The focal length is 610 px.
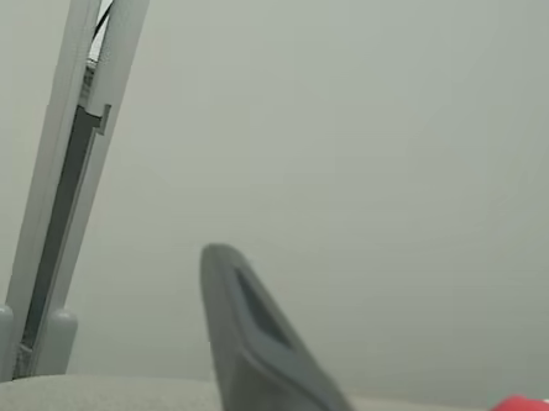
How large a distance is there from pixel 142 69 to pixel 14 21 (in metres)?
0.14

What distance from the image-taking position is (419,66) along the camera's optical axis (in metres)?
0.79

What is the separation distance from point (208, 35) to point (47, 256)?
307mm

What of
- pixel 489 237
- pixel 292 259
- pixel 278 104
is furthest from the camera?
pixel 489 237

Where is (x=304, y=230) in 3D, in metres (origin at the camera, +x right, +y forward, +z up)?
(0.034, 0.808, -0.031)

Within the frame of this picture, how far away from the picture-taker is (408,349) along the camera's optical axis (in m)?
0.98

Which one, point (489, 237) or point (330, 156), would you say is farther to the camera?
point (489, 237)

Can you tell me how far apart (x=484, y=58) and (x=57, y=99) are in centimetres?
51.1

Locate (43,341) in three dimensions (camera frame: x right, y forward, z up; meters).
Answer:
(-0.276, 0.697, -0.168)

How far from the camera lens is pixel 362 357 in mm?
946

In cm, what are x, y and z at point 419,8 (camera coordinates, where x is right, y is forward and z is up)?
(15.4, 75.4, 22.0)

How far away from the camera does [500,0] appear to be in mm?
798

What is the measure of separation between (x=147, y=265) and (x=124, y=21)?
289 millimetres

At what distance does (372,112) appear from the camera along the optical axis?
782 mm

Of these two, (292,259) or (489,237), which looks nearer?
(292,259)

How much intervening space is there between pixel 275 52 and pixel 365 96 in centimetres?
13.1

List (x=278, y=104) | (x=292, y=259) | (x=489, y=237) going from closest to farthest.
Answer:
(x=278, y=104) < (x=292, y=259) < (x=489, y=237)

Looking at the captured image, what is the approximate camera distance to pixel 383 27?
74.3 cm

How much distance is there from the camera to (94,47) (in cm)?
61.4

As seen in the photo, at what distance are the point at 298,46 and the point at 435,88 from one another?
19.3 centimetres

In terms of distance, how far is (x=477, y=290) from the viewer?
986 mm

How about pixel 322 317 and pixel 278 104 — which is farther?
pixel 322 317

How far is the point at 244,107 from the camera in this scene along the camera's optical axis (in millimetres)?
704
